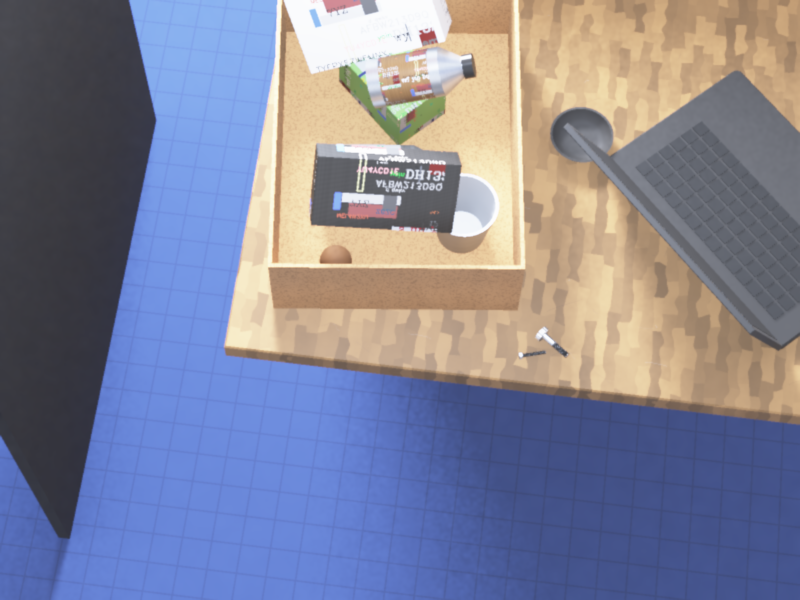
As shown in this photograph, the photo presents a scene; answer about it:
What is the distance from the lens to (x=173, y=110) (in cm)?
338.3

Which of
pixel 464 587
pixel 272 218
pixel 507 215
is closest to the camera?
pixel 272 218

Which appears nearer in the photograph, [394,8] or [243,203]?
[394,8]

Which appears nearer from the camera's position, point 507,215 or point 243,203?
point 507,215

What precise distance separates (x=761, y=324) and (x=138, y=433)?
4.355 feet

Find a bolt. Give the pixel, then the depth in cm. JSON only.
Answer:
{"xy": [551, 341], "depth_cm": 217.8}

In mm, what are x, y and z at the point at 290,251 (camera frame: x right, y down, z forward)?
(-136, -60, 2235)

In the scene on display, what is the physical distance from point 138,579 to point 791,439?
114.8 centimetres

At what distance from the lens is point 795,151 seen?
2290 mm

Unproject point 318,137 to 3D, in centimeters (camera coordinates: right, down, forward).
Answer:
(-10.4, -20.8, 230.1)

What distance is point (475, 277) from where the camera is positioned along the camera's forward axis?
2.122 m

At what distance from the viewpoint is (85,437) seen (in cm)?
307.0

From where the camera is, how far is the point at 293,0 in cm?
218.6

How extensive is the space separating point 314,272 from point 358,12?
0.328 m

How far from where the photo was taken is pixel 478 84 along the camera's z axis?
2.336 m

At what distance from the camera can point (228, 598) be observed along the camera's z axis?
9.855 ft

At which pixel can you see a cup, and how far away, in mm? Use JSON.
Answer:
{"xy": [471, 215], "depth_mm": 2254}

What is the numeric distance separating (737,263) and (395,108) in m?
0.465

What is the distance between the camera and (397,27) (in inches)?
85.92
